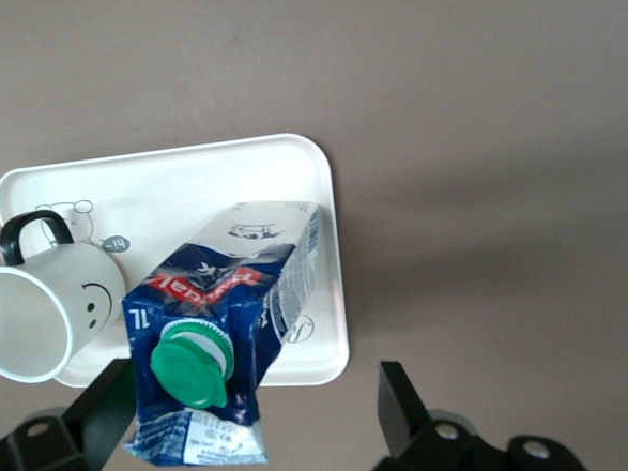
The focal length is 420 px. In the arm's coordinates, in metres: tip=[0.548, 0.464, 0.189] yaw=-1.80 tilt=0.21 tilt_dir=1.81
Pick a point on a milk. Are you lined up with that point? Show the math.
Milk: at (225, 320)
Going straight down, the gripper lands at: (272, 346)
Offset right in the picture ≈ -0.016 m
Offset up in the picture ≈ 0.019 m
Picture right, in the arm's axes = (cos(yaw), sin(yaw)) = (cos(-1.80), sin(-1.80)) = (-0.227, -0.974)
Picture up, in the arm's axes = (-sin(yaw), cos(yaw)) = (0.974, -0.227)
Move = offset right × picture right + offset up × picture up = -0.016 × (-0.227, -0.974) + 0.019 × (0.974, -0.227) = (0.022, 0.011) m
New position = tip + move = (0.548, 0.464) + (0.022, 0.011) = (0.570, 0.475) m
Length of the move = √(0.022² + 0.011²) = 0.025 m
Lined up (within 0.02 m)? 0.025 ≥ 0.02, so no
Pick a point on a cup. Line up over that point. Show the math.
Cup: at (35, 318)
Going straight down, the gripper lands at: (272, 346)
Offset right in the picture ≈ -0.233 m
Offset up in the picture ≈ -0.061 m, after correcting for the viewing angle (in raw pixels, the point is above the landing spot)
Picture right, in the arm's axes = (cos(yaw), sin(yaw)) = (cos(-1.80), sin(-1.80)) = (-0.227, -0.974)
Picture up, in the arm's axes = (-sin(yaw), cos(yaw)) = (0.974, -0.227)
Move = offset right × picture right + offset up × picture up = -0.233 × (-0.227, -0.974) + (-0.061) × (0.974, -0.227) = (-0.007, 0.241) m
New position = tip + move = (0.548, 0.464) + (-0.007, 0.241) = (0.541, 0.705) m
Length of the move = √((-0.007)² + 0.241²) = 0.241 m
Lined up already (within 0.02 m)? 0.241 ≥ 0.02, so no
